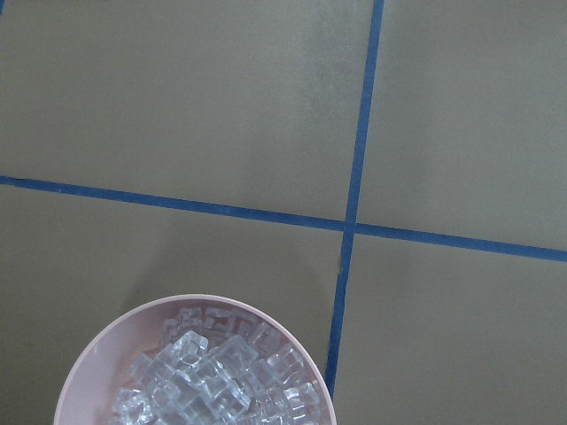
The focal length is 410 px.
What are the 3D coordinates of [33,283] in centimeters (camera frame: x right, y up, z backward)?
(-24.7, -7.2, -40.2)

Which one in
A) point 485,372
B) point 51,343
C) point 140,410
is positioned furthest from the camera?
point 51,343

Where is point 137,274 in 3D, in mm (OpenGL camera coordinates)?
(-142, -62, -397)

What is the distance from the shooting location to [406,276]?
38.2 cm

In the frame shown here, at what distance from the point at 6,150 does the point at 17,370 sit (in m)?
0.220

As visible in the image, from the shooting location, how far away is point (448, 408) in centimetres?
36.6

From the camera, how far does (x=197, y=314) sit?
1.105ft

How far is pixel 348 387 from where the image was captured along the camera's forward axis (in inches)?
14.69

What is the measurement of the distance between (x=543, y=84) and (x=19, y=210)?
53.2cm

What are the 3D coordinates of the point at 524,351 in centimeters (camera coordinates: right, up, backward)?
(21.7, -12.7, -36.8)

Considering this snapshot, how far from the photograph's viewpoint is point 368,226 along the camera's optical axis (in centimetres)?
38.9

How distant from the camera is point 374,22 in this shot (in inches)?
16.25

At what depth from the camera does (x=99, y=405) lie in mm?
330

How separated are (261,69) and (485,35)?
0.223 metres

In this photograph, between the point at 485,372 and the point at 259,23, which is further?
the point at 259,23

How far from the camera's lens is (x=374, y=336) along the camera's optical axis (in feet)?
1.237

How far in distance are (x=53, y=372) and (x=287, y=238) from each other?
0.845 feet

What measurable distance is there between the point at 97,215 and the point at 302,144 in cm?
21.5

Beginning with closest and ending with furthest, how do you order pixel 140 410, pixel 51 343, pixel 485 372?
pixel 140 410, pixel 485 372, pixel 51 343

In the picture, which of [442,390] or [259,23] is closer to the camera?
[442,390]

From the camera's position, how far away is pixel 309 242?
1.282 feet

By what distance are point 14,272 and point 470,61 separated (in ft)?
1.627

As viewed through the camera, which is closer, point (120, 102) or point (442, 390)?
point (442, 390)
